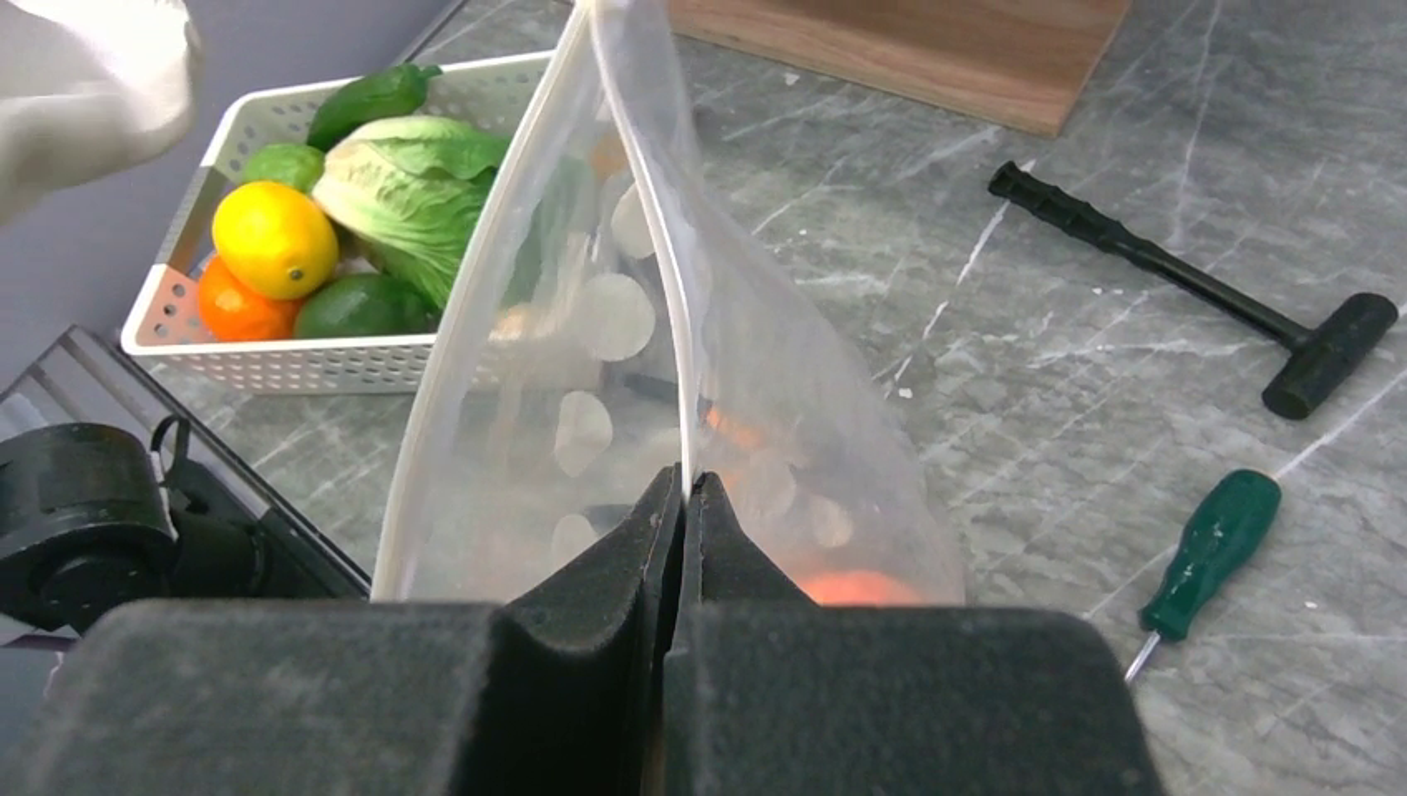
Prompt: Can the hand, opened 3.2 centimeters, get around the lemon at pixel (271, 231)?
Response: No

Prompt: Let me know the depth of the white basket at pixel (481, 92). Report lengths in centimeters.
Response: 47.7 centimeters from the camera.

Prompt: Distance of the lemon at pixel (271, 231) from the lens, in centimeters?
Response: Looks like 40.8 centimeters.

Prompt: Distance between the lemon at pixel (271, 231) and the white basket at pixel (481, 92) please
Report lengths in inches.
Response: About 6.4 inches, straight-line.

